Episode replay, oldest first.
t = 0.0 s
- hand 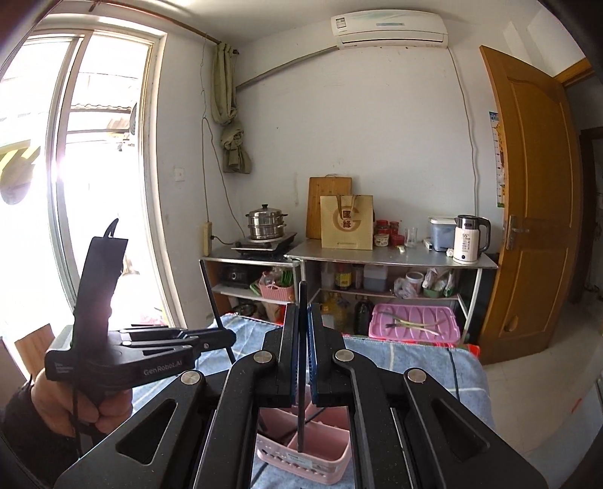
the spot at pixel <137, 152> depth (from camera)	110 cm
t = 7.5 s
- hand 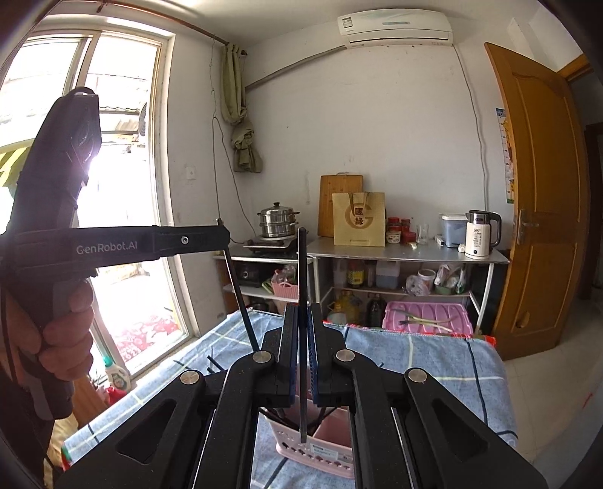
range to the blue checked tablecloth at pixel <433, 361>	41 cm
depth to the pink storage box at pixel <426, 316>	118 cm
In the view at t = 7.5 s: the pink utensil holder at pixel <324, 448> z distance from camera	21 cm
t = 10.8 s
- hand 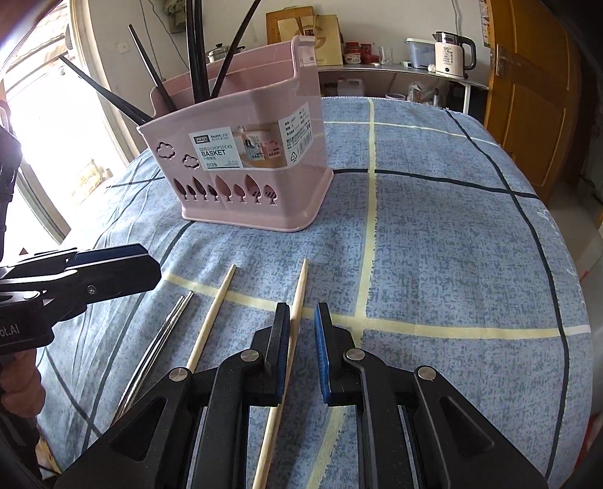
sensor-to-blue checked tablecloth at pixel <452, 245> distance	14 cm
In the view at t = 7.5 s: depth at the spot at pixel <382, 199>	123 cm
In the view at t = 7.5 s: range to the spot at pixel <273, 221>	147 cm
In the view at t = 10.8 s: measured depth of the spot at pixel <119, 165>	111 cm
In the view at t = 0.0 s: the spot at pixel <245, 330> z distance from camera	65 cm
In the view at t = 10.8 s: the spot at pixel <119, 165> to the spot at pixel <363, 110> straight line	156 cm
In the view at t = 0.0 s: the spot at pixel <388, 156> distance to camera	136 cm
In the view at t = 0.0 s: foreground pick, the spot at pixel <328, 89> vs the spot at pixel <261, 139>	the spot at pixel <328, 89>
